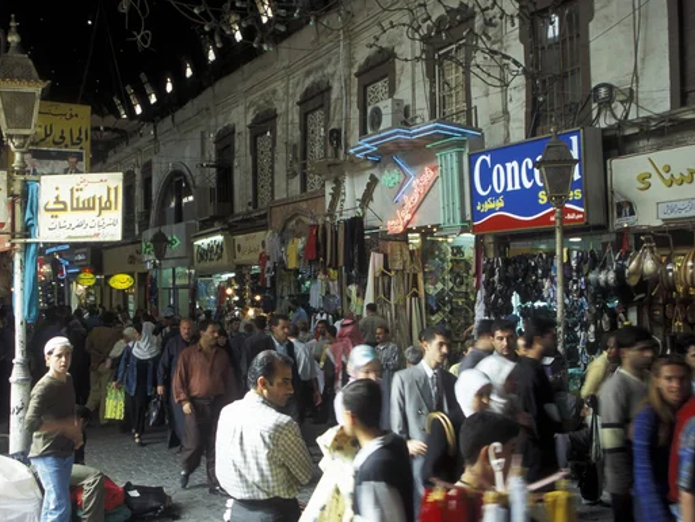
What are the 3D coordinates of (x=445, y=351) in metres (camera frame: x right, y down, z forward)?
(0.80, 0.74, 6.03)

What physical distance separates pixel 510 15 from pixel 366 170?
473 centimetres

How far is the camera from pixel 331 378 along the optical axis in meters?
12.9

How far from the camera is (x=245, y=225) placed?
857 inches

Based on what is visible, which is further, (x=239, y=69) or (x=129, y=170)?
(x=129, y=170)

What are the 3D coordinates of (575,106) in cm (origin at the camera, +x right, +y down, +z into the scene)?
(367, -249, 1198)

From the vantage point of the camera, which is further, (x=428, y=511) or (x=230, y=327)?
(x=230, y=327)

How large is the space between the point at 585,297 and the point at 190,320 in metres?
5.63

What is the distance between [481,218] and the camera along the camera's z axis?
42.4ft

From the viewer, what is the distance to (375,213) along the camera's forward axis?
51.4 feet

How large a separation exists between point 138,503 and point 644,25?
9431 millimetres

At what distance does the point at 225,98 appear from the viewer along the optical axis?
76.5 ft

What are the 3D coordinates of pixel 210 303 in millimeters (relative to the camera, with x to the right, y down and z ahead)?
(-4630, 1420, 24768)

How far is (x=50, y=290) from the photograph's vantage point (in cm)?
3208

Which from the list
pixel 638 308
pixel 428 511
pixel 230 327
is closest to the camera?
pixel 428 511

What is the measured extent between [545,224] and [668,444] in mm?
7672

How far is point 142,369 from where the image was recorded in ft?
38.6

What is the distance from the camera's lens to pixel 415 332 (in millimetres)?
13941

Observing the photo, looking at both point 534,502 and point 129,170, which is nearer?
point 534,502

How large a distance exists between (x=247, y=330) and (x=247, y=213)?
9.28 metres

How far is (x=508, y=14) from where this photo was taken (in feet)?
42.1

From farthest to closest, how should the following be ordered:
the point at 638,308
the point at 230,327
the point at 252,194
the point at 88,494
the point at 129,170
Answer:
the point at 129,170 > the point at 252,194 > the point at 230,327 > the point at 638,308 > the point at 88,494

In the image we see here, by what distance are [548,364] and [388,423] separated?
8.08ft
